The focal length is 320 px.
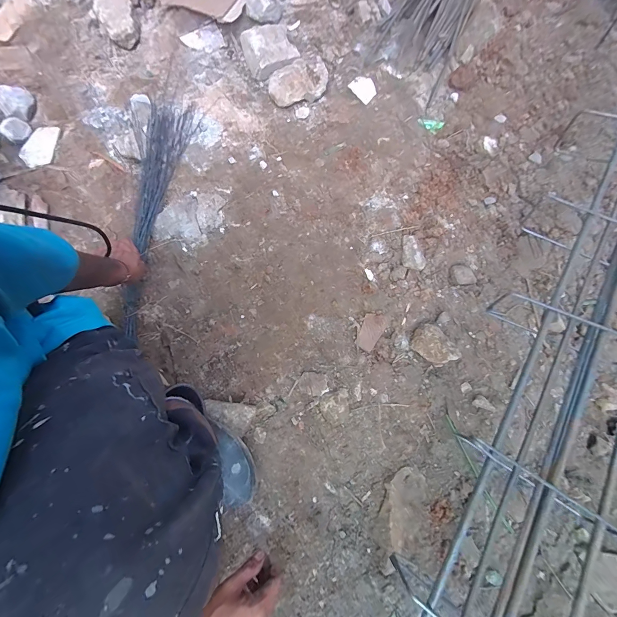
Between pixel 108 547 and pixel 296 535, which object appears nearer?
pixel 108 547

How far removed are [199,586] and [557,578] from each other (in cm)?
69.7

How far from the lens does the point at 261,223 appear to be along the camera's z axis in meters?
0.68

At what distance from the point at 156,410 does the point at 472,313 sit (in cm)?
63.2

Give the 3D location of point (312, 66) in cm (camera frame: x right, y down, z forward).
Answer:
(1.0, -56.3, 73.8)

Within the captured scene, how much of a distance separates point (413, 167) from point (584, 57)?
61.0 cm

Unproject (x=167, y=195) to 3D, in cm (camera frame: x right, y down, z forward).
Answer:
(-30.8, -24.6, 69.1)

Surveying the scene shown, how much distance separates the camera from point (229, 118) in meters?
0.75

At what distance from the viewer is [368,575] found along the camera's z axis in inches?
21.36

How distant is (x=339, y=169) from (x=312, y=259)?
231 mm

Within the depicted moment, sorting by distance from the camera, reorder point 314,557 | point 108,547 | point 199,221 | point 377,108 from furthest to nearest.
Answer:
point 377,108, point 199,221, point 314,557, point 108,547

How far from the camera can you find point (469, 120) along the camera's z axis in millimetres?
806

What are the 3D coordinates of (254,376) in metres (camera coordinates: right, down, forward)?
(-0.106, 0.132, 0.618)

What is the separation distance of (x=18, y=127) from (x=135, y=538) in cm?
96.1

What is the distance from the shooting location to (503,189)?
755mm

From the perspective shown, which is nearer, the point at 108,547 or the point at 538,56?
the point at 108,547

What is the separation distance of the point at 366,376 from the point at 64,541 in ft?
1.73

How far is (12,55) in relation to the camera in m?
0.79

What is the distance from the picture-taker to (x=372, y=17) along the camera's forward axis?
2.677 feet

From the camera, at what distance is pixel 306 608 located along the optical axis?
1.750 ft

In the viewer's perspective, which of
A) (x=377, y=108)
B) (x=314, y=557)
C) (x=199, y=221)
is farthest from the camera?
(x=377, y=108)

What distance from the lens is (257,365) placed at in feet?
2.05

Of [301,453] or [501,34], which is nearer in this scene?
[301,453]
